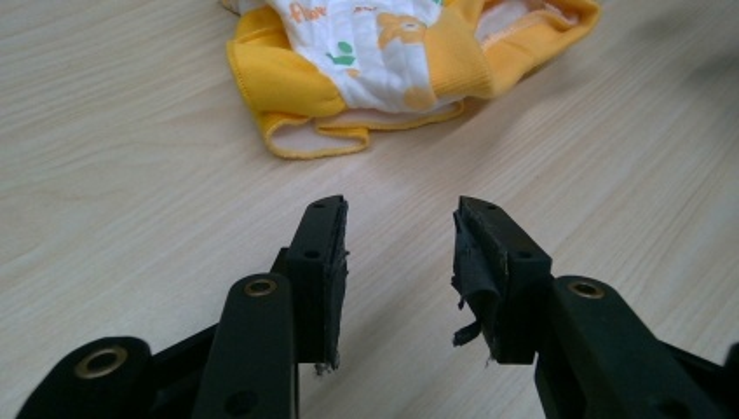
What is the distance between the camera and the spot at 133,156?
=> Somewhere near 161 mm.
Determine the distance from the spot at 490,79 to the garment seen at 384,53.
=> I'd say 50 mm.
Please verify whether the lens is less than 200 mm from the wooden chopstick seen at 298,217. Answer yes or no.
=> I can't answer that: there isn't a wooden chopstick in the photo.
